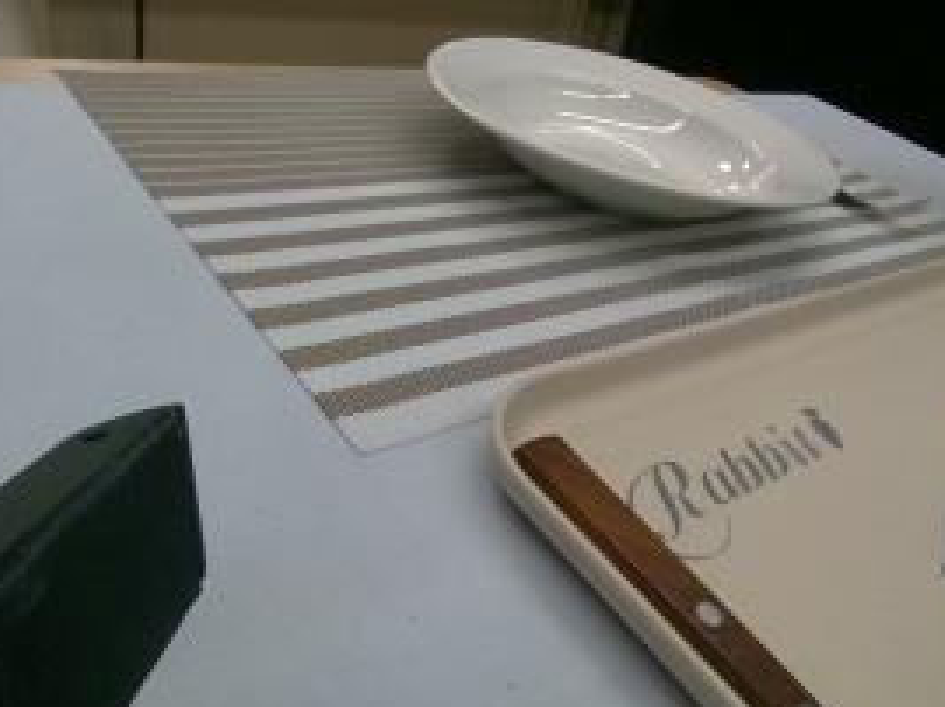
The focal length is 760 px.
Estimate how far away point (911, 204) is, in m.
0.50
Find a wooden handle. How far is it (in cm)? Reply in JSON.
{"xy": [547, 460], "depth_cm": 19.1}
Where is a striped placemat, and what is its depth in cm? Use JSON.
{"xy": [425, 278], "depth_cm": 27.8}
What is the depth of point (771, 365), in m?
0.28
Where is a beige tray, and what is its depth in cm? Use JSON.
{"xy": [834, 386], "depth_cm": 27.7}
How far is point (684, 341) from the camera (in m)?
0.26
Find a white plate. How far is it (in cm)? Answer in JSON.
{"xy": [656, 148], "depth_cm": 43.9}
